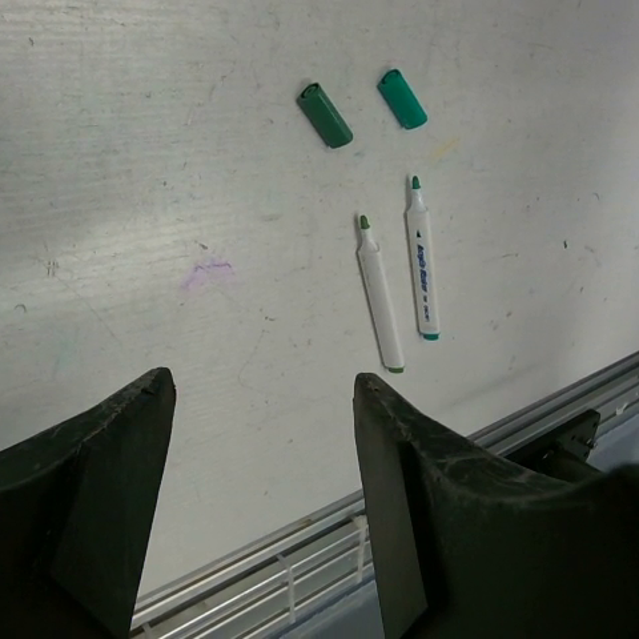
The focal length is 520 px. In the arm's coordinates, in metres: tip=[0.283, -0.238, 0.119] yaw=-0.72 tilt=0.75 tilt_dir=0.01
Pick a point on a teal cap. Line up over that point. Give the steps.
Teal cap: pixel (394, 89)
Going straight down, the gripper lands at: (133, 284)
Offset right in the image ≈ 0.138 m
Offset up in the image ≈ 0.078 m
Image right, in the arm's axes = (cos(yaw), sin(yaw)) = (cos(-0.72), sin(-0.72)) = (0.752, -0.659)
Image up, in the arm's axes = (-sin(yaw), cos(yaw)) = (0.659, 0.752)
Move = offset right × image right + offset up × image up = 0.138 × (0.752, -0.659) + 0.078 × (0.659, 0.752) = (0.155, -0.032) m
Goal = tip + move = (0.283, -0.238) + (0.155, -0.032) = (0.438, -0.270) m
Distance to move = √(0.155² + (-0.032)²) = 0.158 m
Lined up before moving (within 0.02 m)? 0.158 ≥ 0.02, so no
